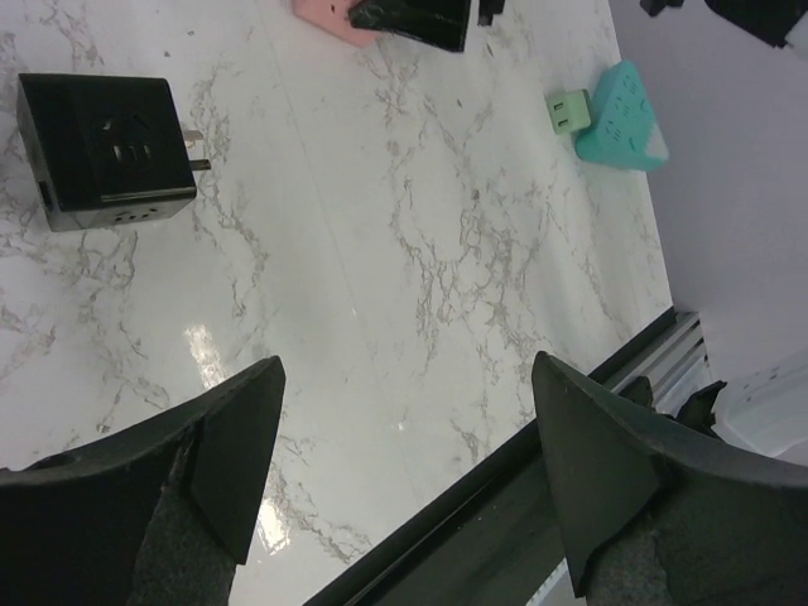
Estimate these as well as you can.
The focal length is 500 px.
When swapping the black plug at pixel x=102, y=135 and the pink adapter cube at pixel x=330, y=19, which object travels toward the right of the frame: the black plug at pixel x=102, y=135 or the pink adapter cube at pixel x=330, y=19?
A. the pink adapter cube B. the black plug
=> B
Suppose the picture is mirrored left-to-right. Is the black plug at pixel x=102, y=135 then to the right or left of the pink adapter cube at pixel x=330, y=19?
A. right B. left
=> A
Comparing closeness to the camera, which of these claims is accurate: the pink adapter cube at pixel x=330, y=19 is nearer or the black plug at pixel x=102, y=135 is nearer?
A. the pink adapter cube is nearer B. the black plug is nearer
=> B
Assuming identical actual sizes, which would cover fewer pixels: the pink adapter cube at pixel x=330, y=19 or the black plug at pixel x=102, y=135?
A. the pink adapter cube B. the black plug
=> A
When handing tools across in bottom-to-top image order, which of the black plug at pixel x=102, y=135 or the pink adapter cube at pixel x=330, y=19 passes over last?
A. the black plug B. the pink adapter cube
=> B
